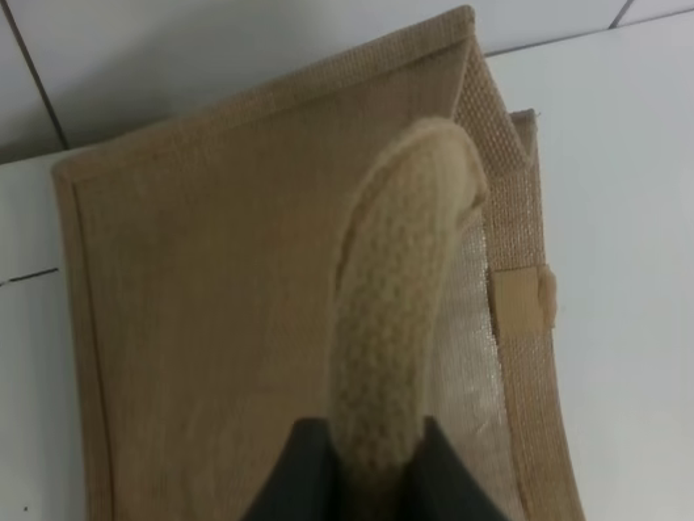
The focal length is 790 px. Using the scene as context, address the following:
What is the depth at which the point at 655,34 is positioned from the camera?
1.825 feet

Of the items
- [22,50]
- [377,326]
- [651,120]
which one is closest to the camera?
[377,326]

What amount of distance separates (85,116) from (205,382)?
191 millimetres

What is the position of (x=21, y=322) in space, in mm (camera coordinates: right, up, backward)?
(-191, -36, -470)

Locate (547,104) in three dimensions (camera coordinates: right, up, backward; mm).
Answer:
(132, 103, -530)

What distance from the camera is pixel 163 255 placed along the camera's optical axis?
426mm

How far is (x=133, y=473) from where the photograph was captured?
16.83 inches

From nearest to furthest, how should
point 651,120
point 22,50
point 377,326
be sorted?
point 377,326
point 22,50
point 651,120

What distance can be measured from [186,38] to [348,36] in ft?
0.320

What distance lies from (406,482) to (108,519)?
0.377 meters

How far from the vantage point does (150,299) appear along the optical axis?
429 millimetres

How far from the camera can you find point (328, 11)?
1.468 ft

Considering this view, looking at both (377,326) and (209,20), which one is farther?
(209,20)

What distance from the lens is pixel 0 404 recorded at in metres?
0.456

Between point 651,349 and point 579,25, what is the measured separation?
22.1 centimetres

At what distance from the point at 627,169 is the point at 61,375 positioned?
37.7cm

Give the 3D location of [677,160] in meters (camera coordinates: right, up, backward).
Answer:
(0.218, 0.066, -0.533)

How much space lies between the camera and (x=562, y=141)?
0.524 meters

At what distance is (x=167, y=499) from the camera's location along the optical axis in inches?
16.29

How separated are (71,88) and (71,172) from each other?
4.8 centimetres

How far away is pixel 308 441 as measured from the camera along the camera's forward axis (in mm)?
110

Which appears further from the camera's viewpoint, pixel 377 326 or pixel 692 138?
pixel 692 138
